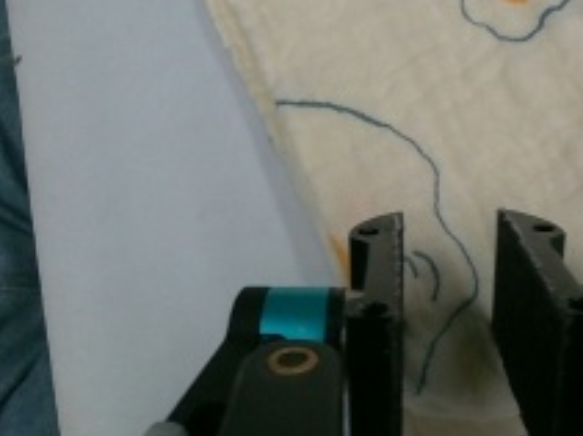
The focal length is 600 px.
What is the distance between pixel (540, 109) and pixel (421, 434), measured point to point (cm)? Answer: Straight line: 7.0 centimeters.
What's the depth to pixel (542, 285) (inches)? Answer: Approximately 2.8 inches.
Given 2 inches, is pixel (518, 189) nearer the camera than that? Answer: No.
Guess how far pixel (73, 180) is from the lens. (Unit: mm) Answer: Roughly 157 millimeters.
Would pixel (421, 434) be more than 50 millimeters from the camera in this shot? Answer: Yes.
